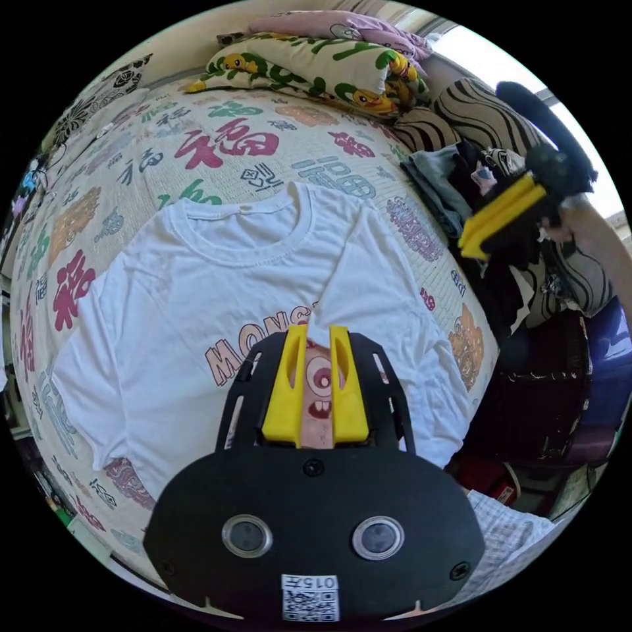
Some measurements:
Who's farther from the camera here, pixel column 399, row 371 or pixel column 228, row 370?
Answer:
pixel column 399, row 371
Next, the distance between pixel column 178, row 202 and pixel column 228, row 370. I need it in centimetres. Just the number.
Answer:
28.4
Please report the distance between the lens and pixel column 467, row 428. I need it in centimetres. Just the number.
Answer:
36.6
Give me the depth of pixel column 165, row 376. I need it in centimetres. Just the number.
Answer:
19.5
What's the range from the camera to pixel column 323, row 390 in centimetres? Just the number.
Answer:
25.6
